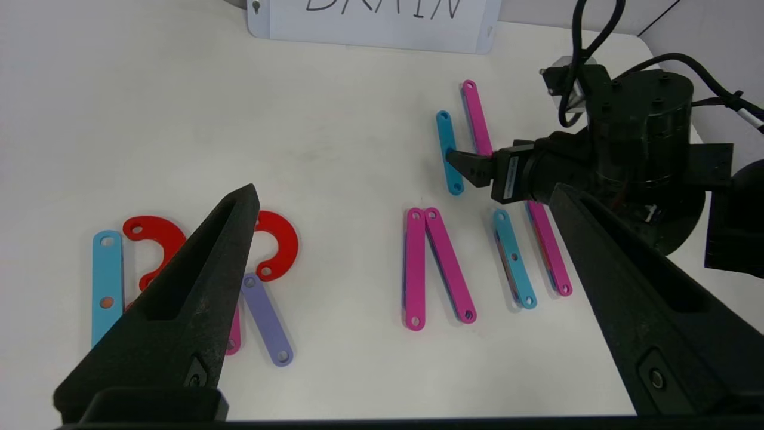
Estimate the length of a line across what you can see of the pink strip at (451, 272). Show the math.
Real span ≈ 12.8 cm
Edge pixels: (428, 208), (470, 323)
Span in the image = √((470 - 428)² + (323 - 208)²) = 122 px
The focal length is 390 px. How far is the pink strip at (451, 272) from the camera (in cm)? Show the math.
Distance from the camera = focal length × real span / span in the image = 390 × 12.8 / 122 = 40.9 cm
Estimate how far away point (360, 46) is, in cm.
50.6
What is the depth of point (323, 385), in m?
0.335
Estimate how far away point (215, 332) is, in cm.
8.5
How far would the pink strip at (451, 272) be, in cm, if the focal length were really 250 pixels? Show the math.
Distance from the camera = focal length × real span / span in the image = 250 × 12.8 / 122 = 26.2 cm
